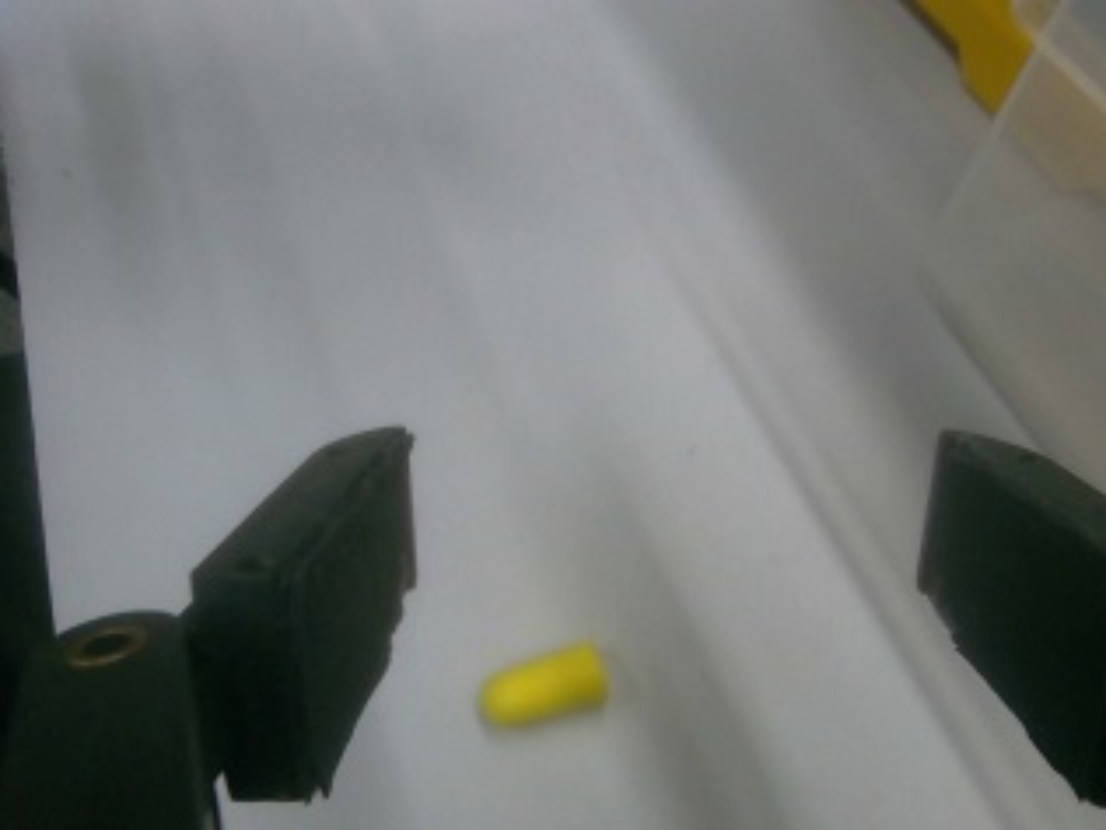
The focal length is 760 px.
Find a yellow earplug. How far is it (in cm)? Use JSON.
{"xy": [551, 688], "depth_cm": 14.6}
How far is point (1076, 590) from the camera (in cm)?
7.2
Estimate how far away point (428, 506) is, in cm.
17.4
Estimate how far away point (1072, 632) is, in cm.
7.2
